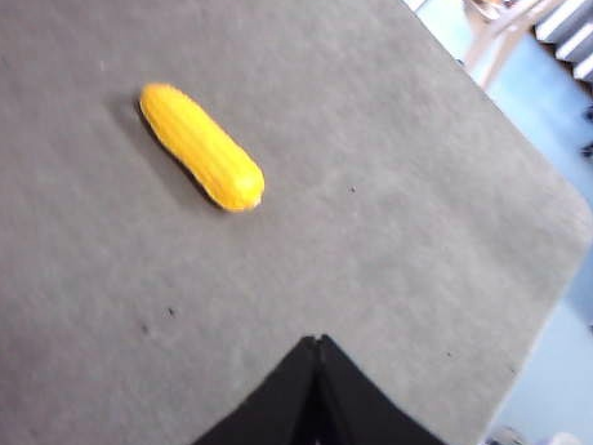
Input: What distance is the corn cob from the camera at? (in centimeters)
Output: 48.5 cm
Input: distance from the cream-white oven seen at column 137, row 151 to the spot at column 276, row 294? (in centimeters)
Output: I can't spot any cream-white oven.
